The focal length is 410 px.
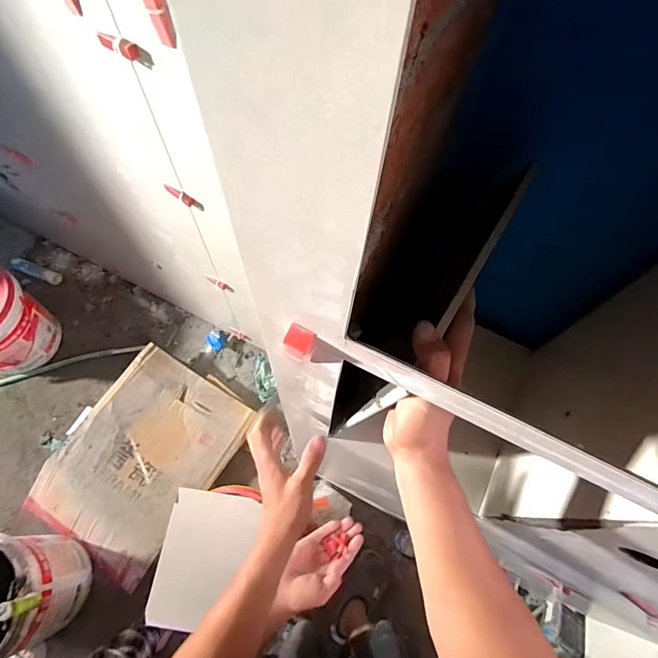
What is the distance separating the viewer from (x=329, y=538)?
25.87 inches

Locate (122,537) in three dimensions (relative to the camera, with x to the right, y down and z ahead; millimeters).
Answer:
(-642, 649, 1283)

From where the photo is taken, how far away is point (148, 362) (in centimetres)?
146.6

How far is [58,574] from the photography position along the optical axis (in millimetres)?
1117

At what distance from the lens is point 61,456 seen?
4.356ft

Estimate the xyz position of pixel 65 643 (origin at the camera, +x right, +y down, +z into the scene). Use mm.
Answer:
(-766, 916, 1202)

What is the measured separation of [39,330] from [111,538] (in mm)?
746

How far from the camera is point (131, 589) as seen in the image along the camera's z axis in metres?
1.25

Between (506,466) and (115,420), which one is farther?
(115,420)

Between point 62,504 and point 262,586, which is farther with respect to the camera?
point 62,504

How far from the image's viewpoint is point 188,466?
1.38 m

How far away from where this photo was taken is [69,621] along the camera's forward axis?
3.917ft

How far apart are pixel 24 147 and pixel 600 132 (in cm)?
166.9

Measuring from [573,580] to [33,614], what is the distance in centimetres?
140.4

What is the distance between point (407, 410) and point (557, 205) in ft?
1.05

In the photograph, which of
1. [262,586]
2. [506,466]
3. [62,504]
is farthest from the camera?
[62,504]

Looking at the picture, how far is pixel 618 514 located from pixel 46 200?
6.012ft

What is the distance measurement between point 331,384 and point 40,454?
1.46m

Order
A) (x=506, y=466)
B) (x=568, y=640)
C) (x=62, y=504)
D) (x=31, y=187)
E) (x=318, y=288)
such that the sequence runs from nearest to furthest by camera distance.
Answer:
(x=318, y=288), (x=506, y=466), (x=568, y=640), (x=62, y=504), (x=31, y=187)

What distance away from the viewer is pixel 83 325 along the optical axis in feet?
5.25

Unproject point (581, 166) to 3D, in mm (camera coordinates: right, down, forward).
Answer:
(273, -176, 447)

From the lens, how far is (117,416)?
4.584ft
